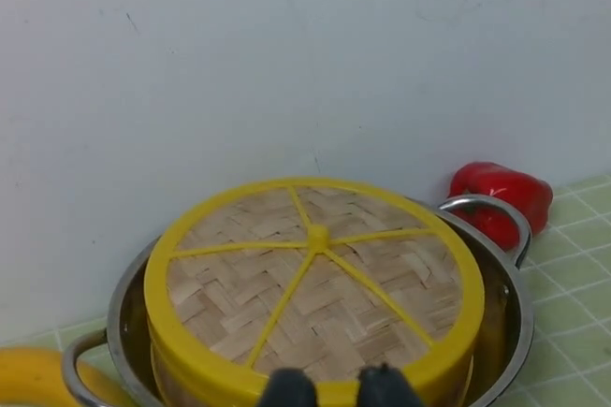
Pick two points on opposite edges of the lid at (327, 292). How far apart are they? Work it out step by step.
Actual size ≈ 21.2 cm
Endpoints: (145, 292), (482, 292)
Size in the image = 482 - 145 = 337 px
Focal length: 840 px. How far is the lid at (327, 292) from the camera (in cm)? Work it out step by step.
Distance from the camera = focal length · actual size / size in the image = 840 · 21.2 / 337 = 52.8 cm
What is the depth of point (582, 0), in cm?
68.9
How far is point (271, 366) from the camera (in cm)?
47.1
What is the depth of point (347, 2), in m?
0.60
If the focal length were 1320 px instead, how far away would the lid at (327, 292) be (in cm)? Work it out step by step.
Distance from the camera = focal length · actual size / size in the image = 1320 · 21.2 / 337 = 83.0 cm
